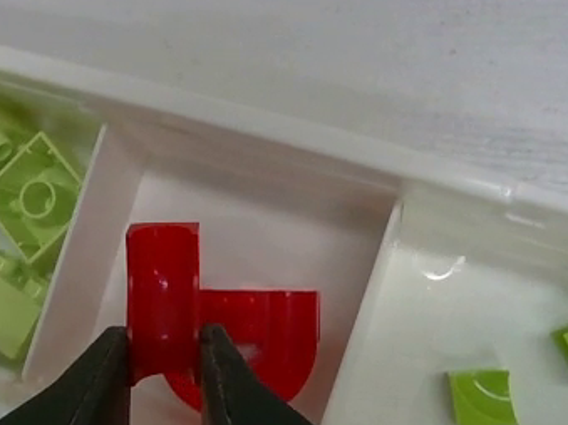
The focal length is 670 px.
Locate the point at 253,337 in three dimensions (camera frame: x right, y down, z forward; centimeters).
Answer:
(-0.9, 3.7, 19.7)

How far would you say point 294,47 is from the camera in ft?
0.749

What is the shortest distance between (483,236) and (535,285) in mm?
21

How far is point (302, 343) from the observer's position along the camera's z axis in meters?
0.197

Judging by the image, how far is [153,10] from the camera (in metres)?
0.238

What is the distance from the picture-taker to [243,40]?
23.1 centimetres

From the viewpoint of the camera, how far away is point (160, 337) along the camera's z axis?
140mm

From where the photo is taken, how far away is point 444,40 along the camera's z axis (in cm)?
22.1

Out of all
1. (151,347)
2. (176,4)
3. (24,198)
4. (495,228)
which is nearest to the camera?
(151,347)

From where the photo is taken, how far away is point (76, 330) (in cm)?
20.7

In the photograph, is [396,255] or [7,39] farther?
[7,39]

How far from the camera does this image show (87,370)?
4.26 inches

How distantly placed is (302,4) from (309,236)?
7.9 centimetres

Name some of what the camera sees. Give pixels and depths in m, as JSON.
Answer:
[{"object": "white tray", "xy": [151, 107], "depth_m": 0.169}, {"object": "red lego", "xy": [267, 332], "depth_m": 0.197}]

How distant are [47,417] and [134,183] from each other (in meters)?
0.140

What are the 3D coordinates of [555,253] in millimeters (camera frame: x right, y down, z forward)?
(73, 12, 192)

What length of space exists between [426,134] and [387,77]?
0.022 meters

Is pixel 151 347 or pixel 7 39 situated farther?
pixel 7 39
